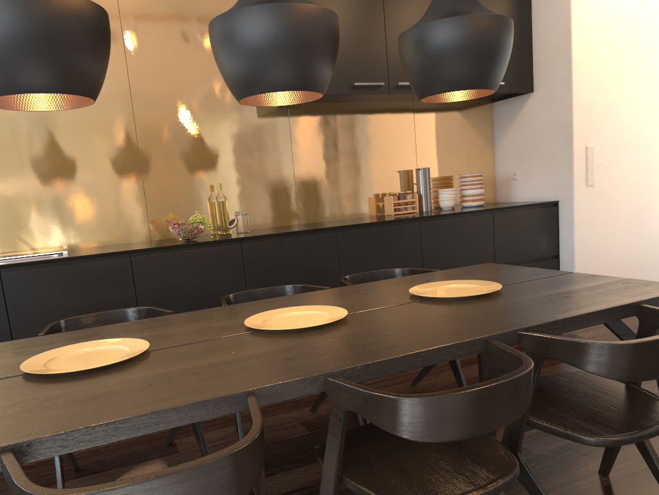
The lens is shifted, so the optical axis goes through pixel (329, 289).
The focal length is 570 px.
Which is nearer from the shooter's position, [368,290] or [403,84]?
[368,290]

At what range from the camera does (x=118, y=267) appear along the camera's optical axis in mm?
3093

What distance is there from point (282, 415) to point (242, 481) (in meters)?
1.91

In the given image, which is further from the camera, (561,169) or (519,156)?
(519,156)

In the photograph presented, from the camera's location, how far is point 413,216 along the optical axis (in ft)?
12.8

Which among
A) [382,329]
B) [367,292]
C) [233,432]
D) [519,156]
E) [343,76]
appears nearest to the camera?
[382,329]

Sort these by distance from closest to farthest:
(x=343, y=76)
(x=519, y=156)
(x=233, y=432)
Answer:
(x=233, y=432)
(x=343, y=76)
(x=519, y=156)

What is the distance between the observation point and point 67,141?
3.54 meters

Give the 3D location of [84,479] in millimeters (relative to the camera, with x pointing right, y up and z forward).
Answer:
(-1036, -800, 2407)

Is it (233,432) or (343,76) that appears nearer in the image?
(233,432)

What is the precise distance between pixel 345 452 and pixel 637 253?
13.1ft

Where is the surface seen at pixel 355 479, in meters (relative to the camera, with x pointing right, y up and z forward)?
(0.06, -0.47, 1.41)

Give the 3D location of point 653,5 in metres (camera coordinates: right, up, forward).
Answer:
(2.48, 2.17, 4.35)

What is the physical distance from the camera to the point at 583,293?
2.00 m

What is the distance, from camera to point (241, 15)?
161 cm

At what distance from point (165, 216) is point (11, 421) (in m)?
2.76

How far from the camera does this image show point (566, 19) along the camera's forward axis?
407 cm

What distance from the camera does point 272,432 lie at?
8.92 feet

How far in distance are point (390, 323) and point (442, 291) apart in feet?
1.69

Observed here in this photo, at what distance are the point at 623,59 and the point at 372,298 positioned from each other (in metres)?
3.39

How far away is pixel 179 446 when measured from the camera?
2.66 m

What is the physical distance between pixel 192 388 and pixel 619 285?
1.58m

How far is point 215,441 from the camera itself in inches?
105
